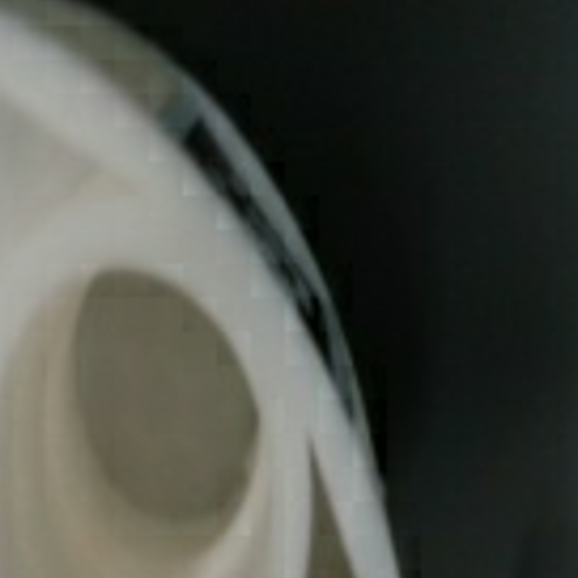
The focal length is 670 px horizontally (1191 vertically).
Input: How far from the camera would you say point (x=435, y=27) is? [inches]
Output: Approximately 3.6 in.
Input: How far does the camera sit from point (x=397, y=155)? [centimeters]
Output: Approximately 9.2 cm.
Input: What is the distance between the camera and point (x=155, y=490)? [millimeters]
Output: Approximately 83 mm.
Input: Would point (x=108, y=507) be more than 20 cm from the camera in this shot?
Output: No.
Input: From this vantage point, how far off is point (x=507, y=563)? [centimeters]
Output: Approximately 10.0 cm.
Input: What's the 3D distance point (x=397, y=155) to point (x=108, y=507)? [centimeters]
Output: Approximately 4.5 cm.
